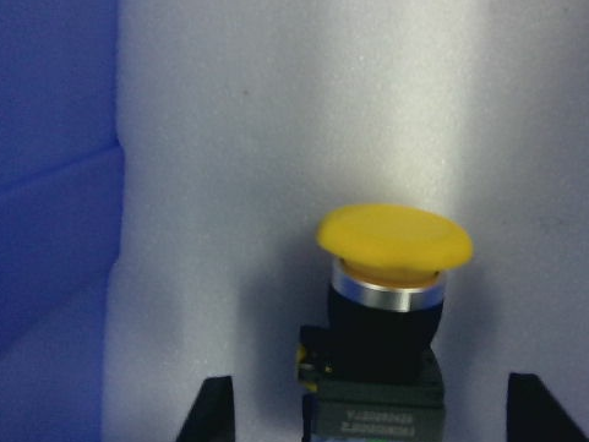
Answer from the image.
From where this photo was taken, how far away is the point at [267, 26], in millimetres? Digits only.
150
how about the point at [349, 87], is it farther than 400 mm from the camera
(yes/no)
No.
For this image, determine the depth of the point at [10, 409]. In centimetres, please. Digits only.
12.3
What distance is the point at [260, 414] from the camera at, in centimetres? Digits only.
17.8
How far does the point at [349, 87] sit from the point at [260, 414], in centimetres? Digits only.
10.2
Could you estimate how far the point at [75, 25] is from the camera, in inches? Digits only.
5.0
